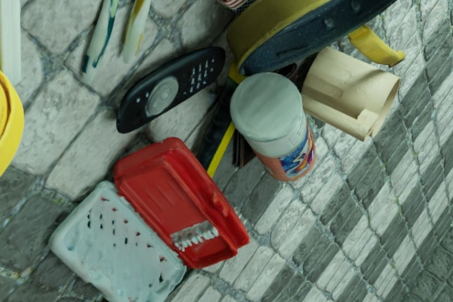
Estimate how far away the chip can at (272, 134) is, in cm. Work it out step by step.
Edge pixels: (256, 74), (288, 181)
Actual size across the view ≈ 12.3 cm
Size in pixels = sqrt((288 - 256)^2 + (181 - 74)^2) = 112 px
Focal length ≈ 840 px
Depth = focal length * actual size / size in pixels = 840 * 12.3 / 112 = 92.2 cm
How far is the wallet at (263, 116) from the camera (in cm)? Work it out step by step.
Edge pixels: (272, 72), (272, 158)
Actual size across the view ≈ 10.5 cm
Size in pixels = 158 - 72 = 86 px
Depth = focal length * actual size / size in pixels = 840 * 10.5 / 86 = 102.6 cm
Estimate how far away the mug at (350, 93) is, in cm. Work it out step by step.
Edge pixels: (306, 76), (389, 112)
Actual size across the view ≈ 11.3 cm
Size in pixels = sqrt((389 - 306)^2 + (112 - 76)^2) = 90 px
Depth = focal length * actual size / size in pixels = 840 * 11.3 / 90 = 105.5 cm
